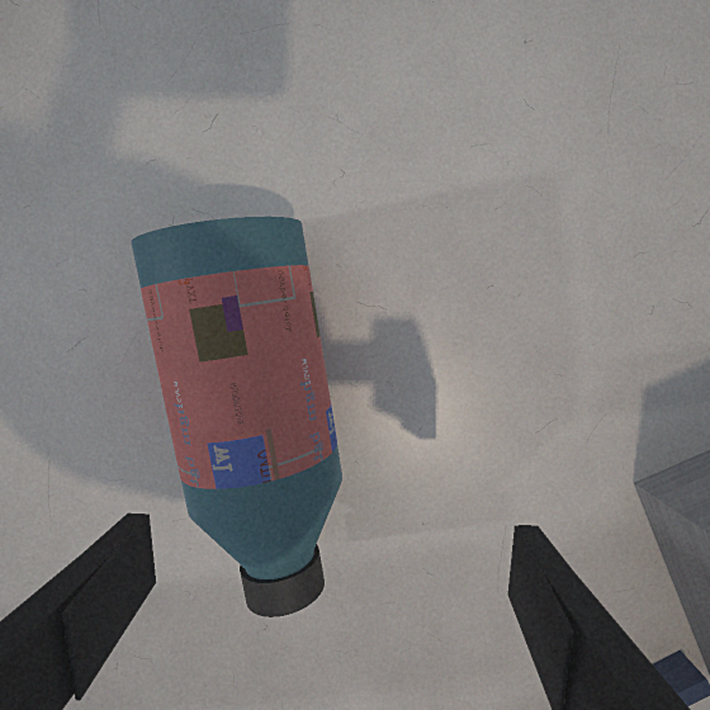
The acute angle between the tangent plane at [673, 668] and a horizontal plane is 90°.
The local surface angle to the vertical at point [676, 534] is 0°.
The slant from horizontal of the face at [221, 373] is 0°.
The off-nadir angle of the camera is 8°.
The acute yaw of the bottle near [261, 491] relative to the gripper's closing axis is 81°.
